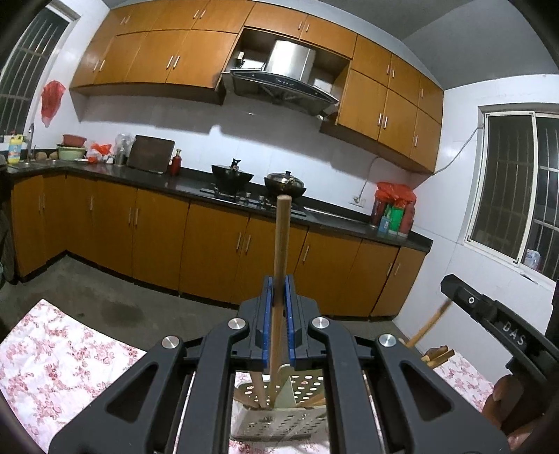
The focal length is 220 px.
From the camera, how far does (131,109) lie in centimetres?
145.5

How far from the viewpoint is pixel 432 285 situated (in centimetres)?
144.2

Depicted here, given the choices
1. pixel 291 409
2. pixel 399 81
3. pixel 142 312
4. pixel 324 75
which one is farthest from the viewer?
pixel 324 75

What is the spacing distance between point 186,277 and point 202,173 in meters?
0.874

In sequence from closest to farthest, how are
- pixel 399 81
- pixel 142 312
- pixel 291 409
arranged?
pixel 291 409 < pixel 142 312 < pixel 399 81

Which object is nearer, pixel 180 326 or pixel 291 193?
pixel 180 326

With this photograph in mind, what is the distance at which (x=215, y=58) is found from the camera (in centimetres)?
116.2

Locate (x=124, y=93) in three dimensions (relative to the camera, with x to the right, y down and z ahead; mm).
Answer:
(-1434, -1240, 1323)

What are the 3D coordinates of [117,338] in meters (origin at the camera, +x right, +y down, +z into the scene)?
(-0.883, 0.610, 0.810)

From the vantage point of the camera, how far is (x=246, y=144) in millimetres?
1717

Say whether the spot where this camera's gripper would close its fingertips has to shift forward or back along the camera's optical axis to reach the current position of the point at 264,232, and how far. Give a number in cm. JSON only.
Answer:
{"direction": "forward", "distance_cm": 120.3}

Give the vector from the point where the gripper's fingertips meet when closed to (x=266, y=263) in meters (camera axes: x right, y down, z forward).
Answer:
(-0.083, 0.206, 1.258)

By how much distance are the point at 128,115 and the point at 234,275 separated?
1.784 metres

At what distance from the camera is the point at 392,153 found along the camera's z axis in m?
1.648

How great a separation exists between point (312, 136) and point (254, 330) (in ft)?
6.308

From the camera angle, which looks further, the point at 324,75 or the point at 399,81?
the point at 324,75

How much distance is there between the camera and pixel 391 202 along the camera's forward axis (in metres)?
1.817

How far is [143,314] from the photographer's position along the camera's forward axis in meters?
1.087

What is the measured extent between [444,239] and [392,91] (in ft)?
4.379

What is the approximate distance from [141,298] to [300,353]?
1.556 meters

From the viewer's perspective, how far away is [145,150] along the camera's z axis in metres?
1.531

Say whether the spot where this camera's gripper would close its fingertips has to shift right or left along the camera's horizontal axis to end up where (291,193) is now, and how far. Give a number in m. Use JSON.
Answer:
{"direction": "right", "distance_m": 0.088}

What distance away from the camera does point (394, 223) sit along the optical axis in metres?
1.837

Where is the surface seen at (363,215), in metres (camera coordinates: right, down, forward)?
(0.833, -0.109, 2.011)

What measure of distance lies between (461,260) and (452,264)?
0.292 ft

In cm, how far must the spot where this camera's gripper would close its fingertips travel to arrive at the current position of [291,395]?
19.0

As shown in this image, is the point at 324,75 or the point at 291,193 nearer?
the point at 291,193
